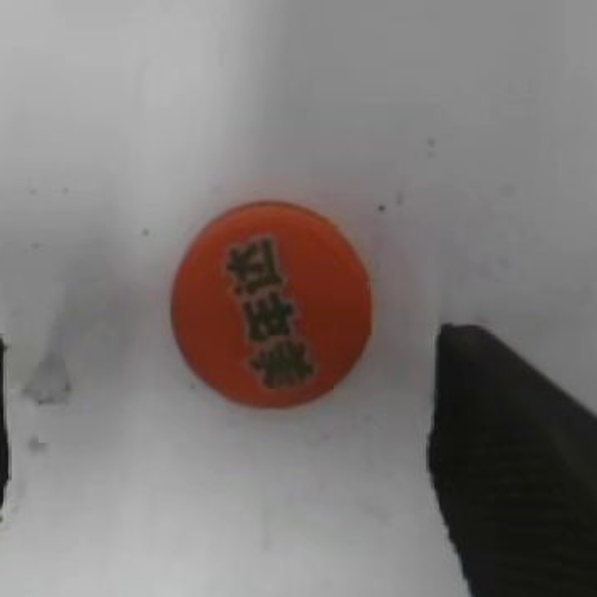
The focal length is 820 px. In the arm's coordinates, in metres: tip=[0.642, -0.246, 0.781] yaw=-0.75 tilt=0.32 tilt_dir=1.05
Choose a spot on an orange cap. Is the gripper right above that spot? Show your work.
Orange cap: at (272, 304)
Going straight down, the gripper lands at: (222, 397)
Offset right in the picture ≈ 0.008 m
Offset up in the picture ≈ 0.015 m
Picture right, in the arm's axes = (cos(yaw), sin(yaw)) = (cos(-0.75), sin(-0.75)) = (0.732, -0.682)
Picture up, in the arm's axes = (-sin(yaw), cos(yaw)) = (0.682, 0.732)
Move = offset right · picture right + offset up · picture up = 0.008 · (0.732, -0.682) + 0.015 · (0.682, 0.732) = (0.016, 0.006) m
New position = tip + move = (0.642, -0.246) + (0.016, 0.006) = (0.658, -0.240) m
Distance to move = √(0.016² + 0.006²) = 0.017 m
Lined up (within 0.02 m)? 0.017 < 0.02, so yes
